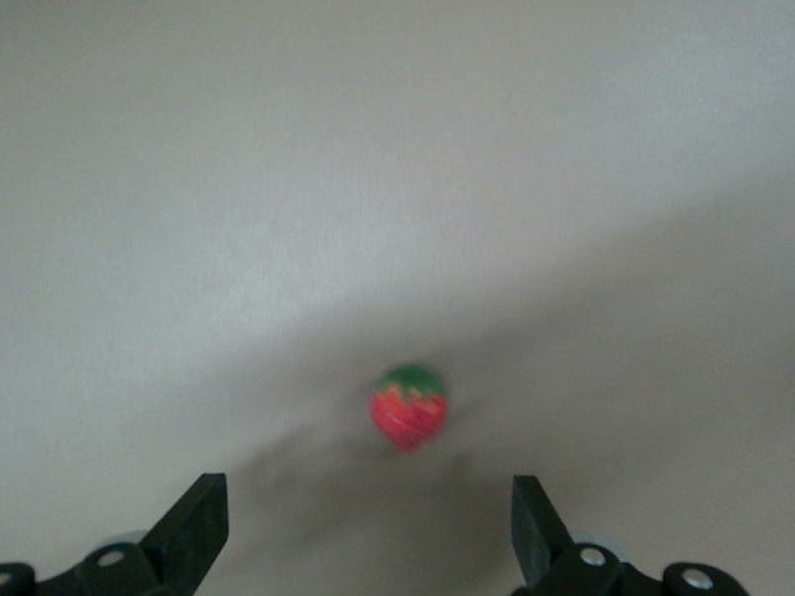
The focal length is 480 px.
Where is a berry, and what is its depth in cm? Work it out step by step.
Location: (409, 407)
Endpoints: (382, 433), (438, 377)
Apparent size = √((438 - 382)² + (433 - 377)²) = 79 px
Actual size ≈ 3.3 cm
Distance = focal length × actual size / apparent size = 480 × 3.3 / 79 = 20.1 cm
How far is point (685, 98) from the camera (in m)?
0.23
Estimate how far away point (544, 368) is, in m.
0.22
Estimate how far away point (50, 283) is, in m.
0.20
